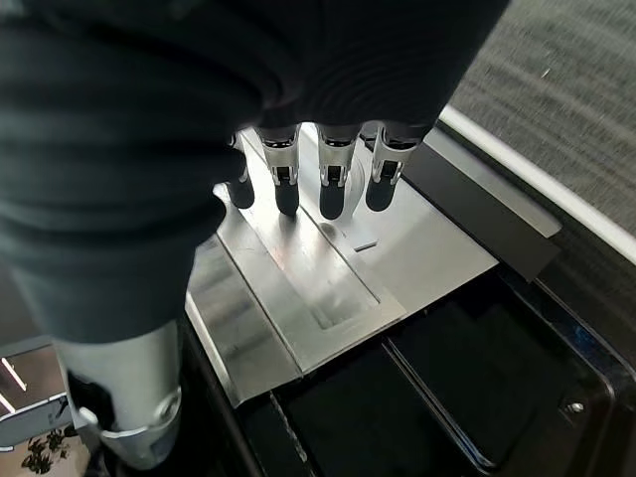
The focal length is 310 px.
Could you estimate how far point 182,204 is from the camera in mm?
56

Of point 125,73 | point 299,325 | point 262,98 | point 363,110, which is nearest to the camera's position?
point 125,73

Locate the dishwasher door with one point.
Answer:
(328, 283)

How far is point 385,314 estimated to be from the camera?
16.4 cm

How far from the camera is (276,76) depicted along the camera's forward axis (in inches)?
2.40

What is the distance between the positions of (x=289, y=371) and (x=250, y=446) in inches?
1.37

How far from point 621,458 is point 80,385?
24.2 centimetres

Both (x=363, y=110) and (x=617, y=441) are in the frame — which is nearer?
(x=363, y=110)

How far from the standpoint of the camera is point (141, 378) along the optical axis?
0.225 ft

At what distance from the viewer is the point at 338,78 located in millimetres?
73

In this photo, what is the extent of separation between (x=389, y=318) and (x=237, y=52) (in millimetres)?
143

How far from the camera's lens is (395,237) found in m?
0.21

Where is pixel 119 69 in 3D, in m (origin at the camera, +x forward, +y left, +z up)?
(0.041, 0.024, 0.024)

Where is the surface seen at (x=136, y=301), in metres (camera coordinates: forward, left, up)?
(0.060, 0.032, -0.009)

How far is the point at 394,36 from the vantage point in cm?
6.2

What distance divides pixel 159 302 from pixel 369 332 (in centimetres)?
11.6

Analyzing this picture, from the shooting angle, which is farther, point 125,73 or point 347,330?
point 347,330

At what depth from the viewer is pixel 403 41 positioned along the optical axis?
6.4 cm
